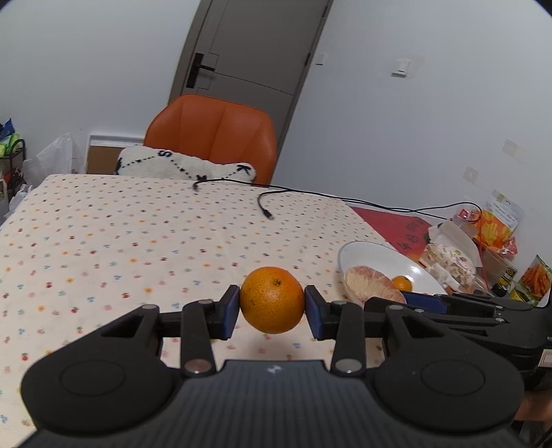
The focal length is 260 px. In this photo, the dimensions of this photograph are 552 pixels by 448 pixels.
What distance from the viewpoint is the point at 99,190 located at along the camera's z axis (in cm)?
35.8

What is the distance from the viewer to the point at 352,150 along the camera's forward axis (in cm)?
126.6

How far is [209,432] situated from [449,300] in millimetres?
223

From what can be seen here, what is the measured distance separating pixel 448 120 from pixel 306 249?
887 millimetres

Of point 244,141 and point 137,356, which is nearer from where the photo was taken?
point 137,356

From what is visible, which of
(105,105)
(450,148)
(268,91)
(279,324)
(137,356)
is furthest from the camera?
(268,91)

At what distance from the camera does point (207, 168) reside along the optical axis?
80.5 cm

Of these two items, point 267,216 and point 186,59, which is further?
point 186,59

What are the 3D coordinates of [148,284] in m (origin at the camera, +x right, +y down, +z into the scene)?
(-0.131, 0.055, 0.240)

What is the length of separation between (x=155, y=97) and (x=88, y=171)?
24.20 inches

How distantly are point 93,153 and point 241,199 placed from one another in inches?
51.75

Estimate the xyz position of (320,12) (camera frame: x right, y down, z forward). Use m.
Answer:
(0.328, -1.582, 1.344)

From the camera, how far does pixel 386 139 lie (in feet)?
3.521

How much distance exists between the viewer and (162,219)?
35.2 centimetres

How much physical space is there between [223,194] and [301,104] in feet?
4.770

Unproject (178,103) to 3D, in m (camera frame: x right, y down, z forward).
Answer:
(-0.348, -0.461, 0.804)

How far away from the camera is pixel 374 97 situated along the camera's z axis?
1111 mm

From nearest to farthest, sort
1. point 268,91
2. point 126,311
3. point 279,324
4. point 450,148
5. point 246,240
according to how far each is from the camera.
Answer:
1. point 279,324
2. point 126,311
3. point 246,240
4. point 450,148
5. point 268,91

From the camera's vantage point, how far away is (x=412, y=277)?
0.384 meters

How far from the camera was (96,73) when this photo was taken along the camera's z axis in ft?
3.385

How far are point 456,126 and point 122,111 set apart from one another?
1.747m

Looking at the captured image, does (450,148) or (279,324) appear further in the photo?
(450,148)

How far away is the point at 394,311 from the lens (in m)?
0.094
